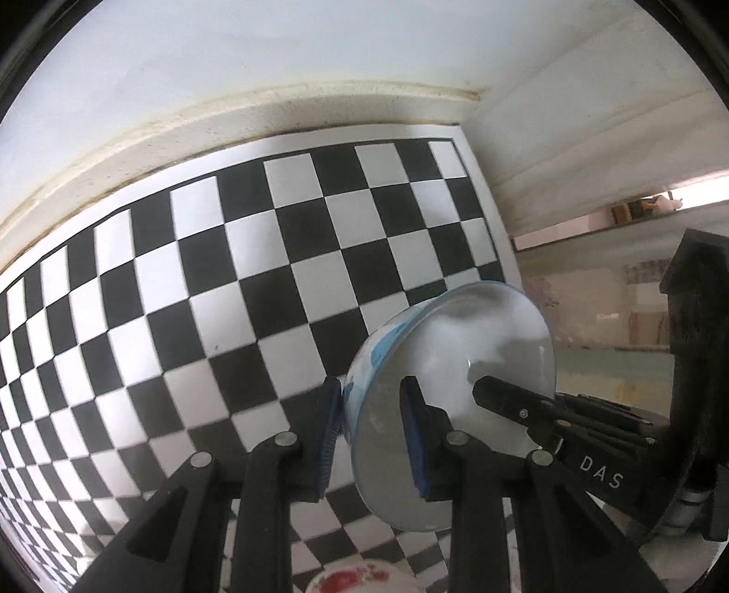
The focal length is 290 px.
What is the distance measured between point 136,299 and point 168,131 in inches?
5.19

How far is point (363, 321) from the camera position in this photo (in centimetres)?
22.8

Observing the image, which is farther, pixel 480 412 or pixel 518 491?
pixel 480 412

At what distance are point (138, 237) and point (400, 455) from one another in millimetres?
248

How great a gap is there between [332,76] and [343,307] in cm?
18.5

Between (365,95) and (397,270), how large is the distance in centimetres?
15.7

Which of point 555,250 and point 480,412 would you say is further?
point 555,250

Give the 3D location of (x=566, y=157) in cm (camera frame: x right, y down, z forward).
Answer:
(21.1, -15.0, 21.8)

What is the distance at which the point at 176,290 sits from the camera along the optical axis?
7.24 inches

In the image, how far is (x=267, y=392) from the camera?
201 millimetres

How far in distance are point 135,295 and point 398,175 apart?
251 millimetres

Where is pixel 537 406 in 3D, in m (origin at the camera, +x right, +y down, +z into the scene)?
(0.095, 0.059, 0.127)

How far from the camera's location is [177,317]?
183 mm

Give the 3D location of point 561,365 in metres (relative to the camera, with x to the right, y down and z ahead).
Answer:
(0.335, 0.114, 0.391)

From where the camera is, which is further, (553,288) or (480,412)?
(553,288)

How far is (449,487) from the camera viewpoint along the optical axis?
6.1 centimetres

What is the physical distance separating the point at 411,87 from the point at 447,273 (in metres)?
0.177

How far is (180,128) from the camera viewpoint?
0.153 m

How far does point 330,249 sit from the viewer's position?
8.83 inches

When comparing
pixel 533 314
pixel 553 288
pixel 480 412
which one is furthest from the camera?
pixel 553 288

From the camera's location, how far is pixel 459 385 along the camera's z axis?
0.539 ft

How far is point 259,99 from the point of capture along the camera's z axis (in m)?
0.166

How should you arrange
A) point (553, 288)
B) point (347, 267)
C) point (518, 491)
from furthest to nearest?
point (553, 288) → point (347, 267) → point (518, 491)
